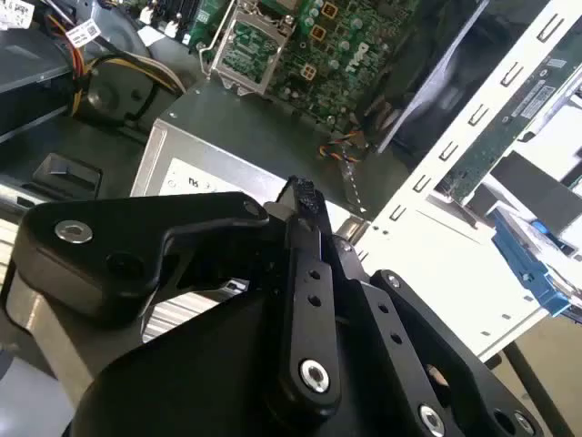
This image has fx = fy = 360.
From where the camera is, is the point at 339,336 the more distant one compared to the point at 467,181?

No.

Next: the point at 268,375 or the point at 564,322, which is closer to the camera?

the point at 268,375

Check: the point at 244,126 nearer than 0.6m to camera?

Yes.

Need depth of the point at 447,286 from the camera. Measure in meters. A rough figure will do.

Somewhere near 0.47m.

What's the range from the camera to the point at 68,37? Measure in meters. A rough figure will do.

Roughly 0.28m from the viewpoint.

